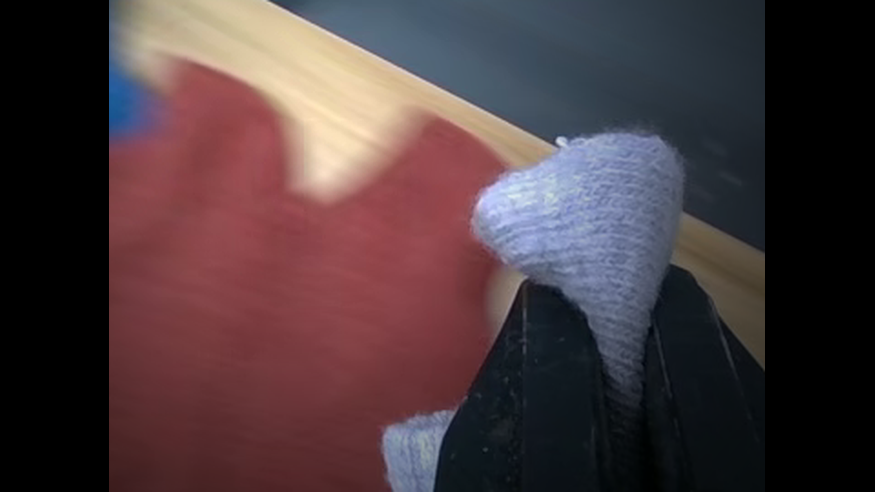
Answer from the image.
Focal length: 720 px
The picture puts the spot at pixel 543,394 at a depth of 6.5 centimetres.
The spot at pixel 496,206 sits 8.2 centimetres from the camera.
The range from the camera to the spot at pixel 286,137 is 25.4 centimetres.
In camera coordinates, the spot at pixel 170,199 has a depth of 24.8 centimetres.
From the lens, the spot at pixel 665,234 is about 7.6 centimetres away.
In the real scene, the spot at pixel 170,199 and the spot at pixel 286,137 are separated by 4.2 centimetres, point to point.
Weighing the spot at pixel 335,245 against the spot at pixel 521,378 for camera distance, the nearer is the spot at pixel 521,378.
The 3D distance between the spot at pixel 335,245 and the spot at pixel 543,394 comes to 18.1 centimetres.
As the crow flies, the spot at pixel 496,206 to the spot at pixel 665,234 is 1.9 centimetres.
